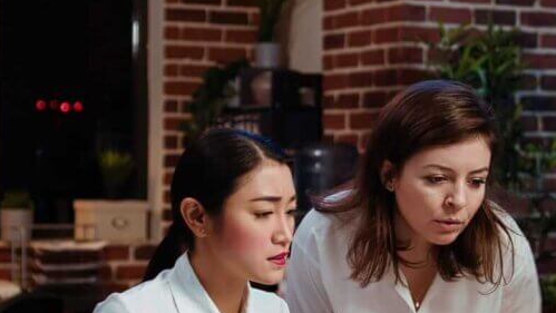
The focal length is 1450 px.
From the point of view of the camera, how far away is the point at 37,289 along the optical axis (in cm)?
560

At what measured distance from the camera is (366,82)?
5.16 m

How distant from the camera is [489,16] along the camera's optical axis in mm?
5122

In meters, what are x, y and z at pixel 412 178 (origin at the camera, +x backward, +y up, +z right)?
(-2.58, -0.04, 0.24)

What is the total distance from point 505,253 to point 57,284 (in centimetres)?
315

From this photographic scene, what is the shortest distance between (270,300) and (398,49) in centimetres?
269

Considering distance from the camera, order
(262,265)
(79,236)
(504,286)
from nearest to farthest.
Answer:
(262,265)
(504,286)
(79,236)

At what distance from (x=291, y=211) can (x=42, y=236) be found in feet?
12.9

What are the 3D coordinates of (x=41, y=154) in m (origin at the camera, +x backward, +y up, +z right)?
(-6.15, 0.01, -0.99)

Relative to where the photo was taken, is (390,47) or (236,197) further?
(390,47)

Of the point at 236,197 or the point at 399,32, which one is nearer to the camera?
the point at 236,197

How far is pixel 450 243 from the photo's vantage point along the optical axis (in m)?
2.70

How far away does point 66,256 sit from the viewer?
5.66 metres

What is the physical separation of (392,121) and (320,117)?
9.35ft

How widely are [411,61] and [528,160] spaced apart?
54cm

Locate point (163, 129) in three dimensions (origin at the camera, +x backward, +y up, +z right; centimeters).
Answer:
(-623, 11, -49)

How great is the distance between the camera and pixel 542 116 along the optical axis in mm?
5265

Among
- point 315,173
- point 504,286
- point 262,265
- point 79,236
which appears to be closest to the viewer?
point 262,265

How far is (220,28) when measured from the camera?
6292mm

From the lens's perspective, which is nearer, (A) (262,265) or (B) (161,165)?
(A) (262,265)

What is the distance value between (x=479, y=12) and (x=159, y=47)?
5.44ft

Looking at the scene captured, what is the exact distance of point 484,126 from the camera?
2609 millimetres

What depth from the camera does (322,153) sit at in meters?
5.00
